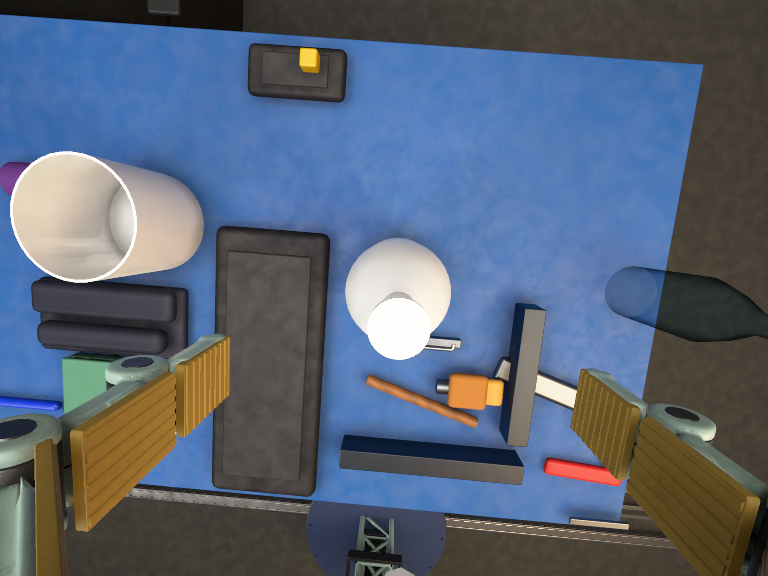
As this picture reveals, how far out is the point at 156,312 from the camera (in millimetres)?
742

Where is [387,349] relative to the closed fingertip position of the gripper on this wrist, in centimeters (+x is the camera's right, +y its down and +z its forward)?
(-0.6, 0.7, 14.8)

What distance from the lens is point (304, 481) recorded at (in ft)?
2.627

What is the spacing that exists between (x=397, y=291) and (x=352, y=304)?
7.7 cm

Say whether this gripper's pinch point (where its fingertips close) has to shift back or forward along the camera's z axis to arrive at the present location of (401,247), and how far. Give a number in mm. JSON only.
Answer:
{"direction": "forward", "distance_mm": 307}

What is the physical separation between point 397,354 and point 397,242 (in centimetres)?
21.8

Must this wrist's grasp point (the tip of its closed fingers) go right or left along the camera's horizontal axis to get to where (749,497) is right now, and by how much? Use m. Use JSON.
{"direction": "right", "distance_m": 0.089}

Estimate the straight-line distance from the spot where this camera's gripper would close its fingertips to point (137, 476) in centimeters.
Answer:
11.5

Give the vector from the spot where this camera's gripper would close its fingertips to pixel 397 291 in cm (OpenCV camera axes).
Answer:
(0.6, -4.4, 23.2)

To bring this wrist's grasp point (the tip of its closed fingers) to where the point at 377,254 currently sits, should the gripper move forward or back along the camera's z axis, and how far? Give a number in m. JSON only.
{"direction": "forward", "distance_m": 0.299}

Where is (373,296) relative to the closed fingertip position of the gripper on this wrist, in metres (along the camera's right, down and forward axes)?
(-0.021, -0.038, 0.246)

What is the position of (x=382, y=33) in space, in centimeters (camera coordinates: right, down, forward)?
(-0.5, -89.8, 137.5)

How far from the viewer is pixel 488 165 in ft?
2.413

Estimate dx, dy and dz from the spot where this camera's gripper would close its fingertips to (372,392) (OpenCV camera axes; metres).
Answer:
(-0.033, 0.169, 0.606)

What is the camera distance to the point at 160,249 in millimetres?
649

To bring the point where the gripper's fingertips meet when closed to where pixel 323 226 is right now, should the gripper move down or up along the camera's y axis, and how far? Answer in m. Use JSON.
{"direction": "up", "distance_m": 0.168}

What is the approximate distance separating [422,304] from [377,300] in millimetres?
51

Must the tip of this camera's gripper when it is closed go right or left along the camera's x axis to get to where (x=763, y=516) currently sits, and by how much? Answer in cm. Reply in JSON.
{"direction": "right", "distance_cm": 9.6}

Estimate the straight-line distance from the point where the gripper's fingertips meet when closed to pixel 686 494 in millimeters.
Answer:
117

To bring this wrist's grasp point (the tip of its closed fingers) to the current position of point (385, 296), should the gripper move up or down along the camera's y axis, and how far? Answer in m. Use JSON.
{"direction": "up", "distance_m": 0.038}
